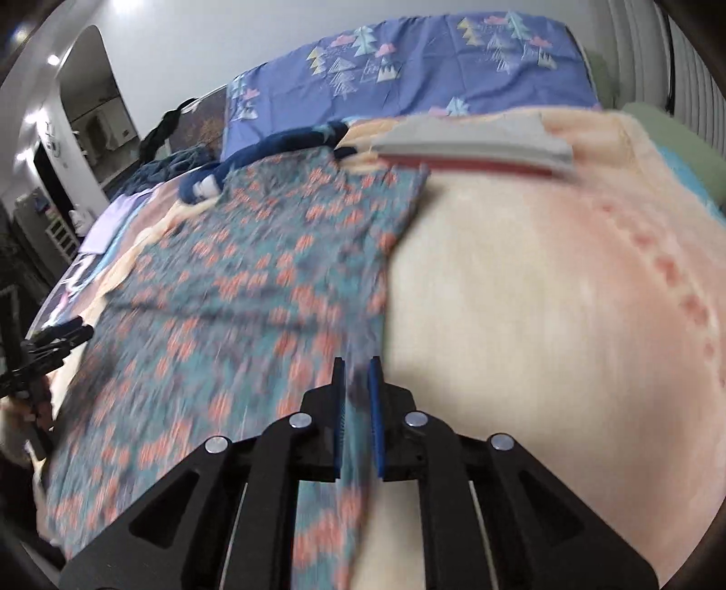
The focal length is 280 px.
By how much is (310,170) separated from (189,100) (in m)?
1.38

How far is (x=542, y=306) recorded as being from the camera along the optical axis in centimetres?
12.9

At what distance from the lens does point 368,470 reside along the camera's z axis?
103 mm

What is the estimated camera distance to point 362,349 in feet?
0.48

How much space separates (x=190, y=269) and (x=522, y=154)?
380 mm

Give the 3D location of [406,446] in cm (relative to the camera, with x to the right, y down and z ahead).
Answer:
(1.4, 4.4, 7.1)

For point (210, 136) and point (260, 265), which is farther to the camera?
point (210, 136)

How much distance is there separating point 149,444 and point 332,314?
0.17 metres

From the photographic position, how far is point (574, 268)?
13.5 centimetres

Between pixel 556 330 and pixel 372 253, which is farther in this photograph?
pixel 372 253

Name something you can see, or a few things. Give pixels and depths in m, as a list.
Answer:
- blanket [544, 295]: 0.133 m

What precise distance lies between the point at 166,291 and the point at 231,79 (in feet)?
4.40

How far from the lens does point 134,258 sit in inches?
15.96

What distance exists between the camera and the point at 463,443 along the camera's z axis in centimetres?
7.1

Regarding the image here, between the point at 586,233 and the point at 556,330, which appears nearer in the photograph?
the point at 556,330

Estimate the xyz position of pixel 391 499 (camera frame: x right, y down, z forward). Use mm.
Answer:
(13, 84, 91)

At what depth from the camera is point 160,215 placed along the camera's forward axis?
26.30 inches

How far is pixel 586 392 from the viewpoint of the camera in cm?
9.0
